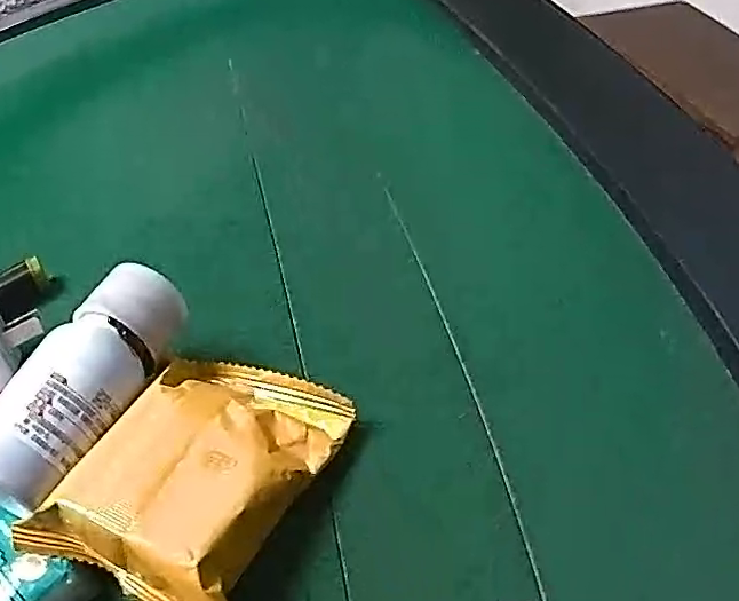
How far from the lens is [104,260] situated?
28.4 cm

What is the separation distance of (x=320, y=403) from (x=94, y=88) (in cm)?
31.1

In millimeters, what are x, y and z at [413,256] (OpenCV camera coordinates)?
(17, -16, 263)

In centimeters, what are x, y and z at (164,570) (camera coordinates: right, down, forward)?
(-4.8, 6.5, 15.5)

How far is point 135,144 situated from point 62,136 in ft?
0.194

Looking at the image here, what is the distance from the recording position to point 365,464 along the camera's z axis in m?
0.202

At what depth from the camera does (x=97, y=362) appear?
0.611 ft

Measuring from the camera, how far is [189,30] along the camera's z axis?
45.1 centimetres

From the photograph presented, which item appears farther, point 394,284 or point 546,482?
point 394,284

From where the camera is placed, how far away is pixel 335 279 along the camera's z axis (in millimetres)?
259

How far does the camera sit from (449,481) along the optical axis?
0.195m

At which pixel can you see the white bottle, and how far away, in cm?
(79, 382), 18.1 cm

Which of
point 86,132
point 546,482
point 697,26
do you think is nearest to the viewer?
point 546,482

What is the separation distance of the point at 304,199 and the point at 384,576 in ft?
0.553

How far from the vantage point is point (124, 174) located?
0.331m

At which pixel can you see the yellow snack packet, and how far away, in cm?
(193, 485), 16.8 cm

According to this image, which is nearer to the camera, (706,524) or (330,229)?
(706,524)

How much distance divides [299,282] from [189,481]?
0.348 ft

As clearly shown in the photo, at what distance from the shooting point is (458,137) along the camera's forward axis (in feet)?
1.033
